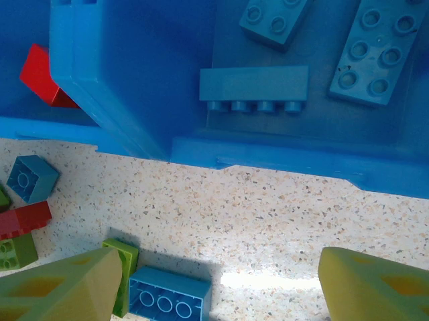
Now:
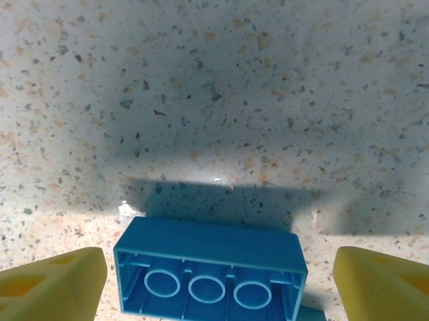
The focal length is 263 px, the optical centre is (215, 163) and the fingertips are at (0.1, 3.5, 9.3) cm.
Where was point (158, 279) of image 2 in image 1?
[145, 296]
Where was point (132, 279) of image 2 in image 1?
[135, 296]
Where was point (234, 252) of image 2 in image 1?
[176, 285]
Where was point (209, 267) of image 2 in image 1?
[166, 292]
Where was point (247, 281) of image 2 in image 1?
[180, 302]
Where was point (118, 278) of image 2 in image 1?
[129, 292]
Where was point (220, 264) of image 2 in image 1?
[169, 289]
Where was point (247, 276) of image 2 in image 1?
[181, 299]
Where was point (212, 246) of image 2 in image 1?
[169, 281]
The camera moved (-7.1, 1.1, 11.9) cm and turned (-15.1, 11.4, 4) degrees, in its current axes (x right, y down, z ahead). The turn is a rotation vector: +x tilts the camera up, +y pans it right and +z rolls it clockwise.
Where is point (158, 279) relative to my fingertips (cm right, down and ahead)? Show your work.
Match in image 1: (145, 296)
Lens distortion: small
Corrected for the turn = (145, 296) rotated by (15.1, -11.4, -4) degrees = (102, 229)
Parallax in x = 102 - 158 = -56 px
Pixels from centre = 102 - 215 = -113 px
Depth = (focal length · move right - pixels from centre · move ahead) / parallax = (263 · (-7.1) - (-113) · 11.9) / (-56) = (-1867.3 - (-1344.7)) / (-56) = -522.6 / (-56) = 9.3 cm
Right of the camera = (x - centre x) · depth / focal length = (158 - 215) · 9.3 / 263 = -2.0 cm
Down from the camera = (y - centre y) · depth / focal length = (279 - 163) · 9.3 / 263 = 4.1 cm
From the fingertips = (right, down, depth) - fingertips = (-2.0, 4.1, 9.3) - (0.1, 3.5, 9.3) = (-2.1, 0.6, 0.0) cm
If I closed now, would that point be between the fingertips? maybe
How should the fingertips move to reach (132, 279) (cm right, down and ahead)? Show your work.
Match in image 1: (135, 296)
Lens distortion: small
Corrected for the turn = (135, 296) rotated by (15.1, -11.4, -4) degrees = (92, 231)
Parallax in y = 231 - 279 = -48 px
Pixels from centre = 231 - 163 = 68 px
Depth = (focal length · move down - pixels from centre · move ahead) / parallax = (263 · 1.1 - 68 · 11.9) / (-48) = (289.3 - 809.2) / (-48) = -519.9 / (-48) = 10.8 cm
Right of the camera = (x - centre x) · depth / focal length = (132 - 215) · 10.8 / 263 = -3.4 cm
Down from the camera = (y - centre y) · depth / focal length = (279 - 163) · 10.8 / 263 = 4.8 cm
From the fingertips = (right, down, depth) - fingertips = (-3.4, 4.8, 10.8) - (0.1, 3.5, 9.3) = (-3.5, 1.3, 1.5) cm
If I closed now, would that point be between the fingertips? no
